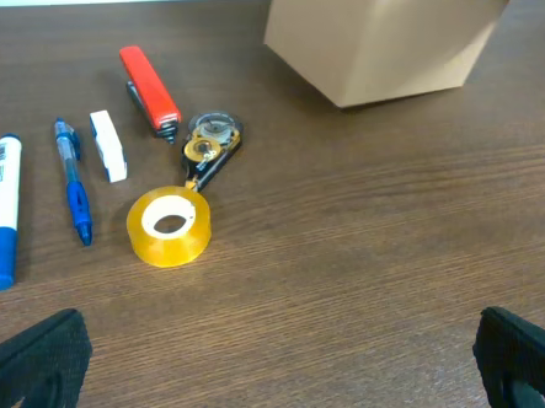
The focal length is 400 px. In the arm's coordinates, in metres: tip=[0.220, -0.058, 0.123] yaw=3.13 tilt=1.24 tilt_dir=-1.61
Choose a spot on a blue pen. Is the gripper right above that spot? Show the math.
Blue pen: pixel (69, 148)
Spot straight below the gripper: below the picture
Gap right in the picture ~ -0.161 m
Gap up in the picture ~ 0.199 m
Picture right, in the arm's axes = (cos(yaw), sin(yaw)) = (cos(3.13), sin(3.13)) = (-1.000, 0.012)
Picture up, in the arm's axes = (-sin(yaw), cos(yaw)) = (-0.012, -1.000)
Move = gap right * picture right + gap up * picture up = -0.161 * (-1.000, 0.012) + 0.199 * (-0.012, -1.000) = (0.159, -0.201) m
Target = tip + move = (0.220, -0.058) + (0.159, -0.201) = (0.379, -0.259) m
Length of the move = sqrt(0.159**2 + (-0.201)**2) = 0.256 m
Lined up (within 0.02 m)? 0.256 >= 0.02, so no
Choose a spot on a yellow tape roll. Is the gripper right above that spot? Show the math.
Yellow tape roll: pixel (167, 248)
Spot straight below the gripper: below the picture
Gap right in the picture ~ -0.064 m
Gap up in the picture ~ 0.105 m
Picture right, in the arm's axes = (cos(yaw), sin(yaw)) = (cos(3.13), sin(3.13)) = (-1.000, 0.012)
Picture up, in the arm's axes = (-sin(yaw), cos(yaw)) = (-0.012, -1.000)
Move = gap right * picture right + gap up * picture up = -0.064 * (-1.000, 0.012) + 0.105 * (-0.012, -1.000) = (0.063, -0.106) m
Target = tip + move = (0.220, -0.058) + (0.063, -0.106) = (0.283, -0.164) m
Length of the move = sqrt(0.063**2 + (-0.106)**2) = 0.123 m
Lined up (within 0.02 m)? 0.123 >= 0.02, so no
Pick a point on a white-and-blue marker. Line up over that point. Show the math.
White-and-blue marker: pixel (0, 247)
Spot straight below the gripper: below the picture
Gap right in the picture ~ -0.164 m
Gap up in the picture ~ 0.100 m
Picture right, in the arm's axes = (cos(yaw), sin(yaw)) = (cos(3.13), sin(3.13)) = (-1.000, 0.012)
Picture up, in the arm's axes = (-sin(yaw), cos(yaw)) = (-0.012, -1.000)
Move = gap right * picture right + gap up * picture up = -0.164 * (-1.000, 0.012) + 0.100 * (-0.012, -1.000) = (0.163, -0.102) m
Target = tip + move = (0.220, -0.058) + (0.163, -0.102) = (0.383, -0.160) m
Length of the move = sqrt(0.163**2 + (-0.102)**2) = 0.192 m
Already lined up (within 0.02 m)? 0.192 >= 0.02, so no
